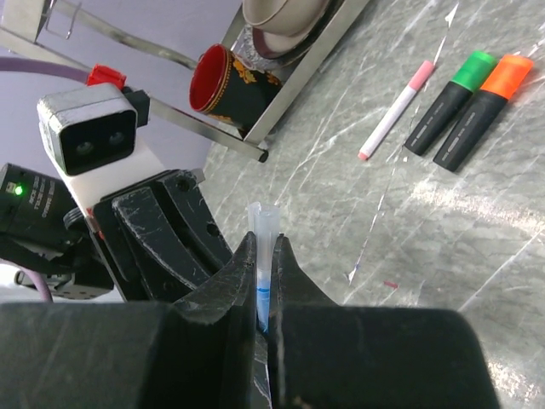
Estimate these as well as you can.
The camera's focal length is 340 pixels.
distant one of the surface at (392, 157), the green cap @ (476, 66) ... surface at (392, 157)
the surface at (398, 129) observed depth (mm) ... 369
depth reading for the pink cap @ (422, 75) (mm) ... 352
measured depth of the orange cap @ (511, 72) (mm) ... 275
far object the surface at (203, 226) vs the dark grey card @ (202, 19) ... Not found.
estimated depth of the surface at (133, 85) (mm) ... 679
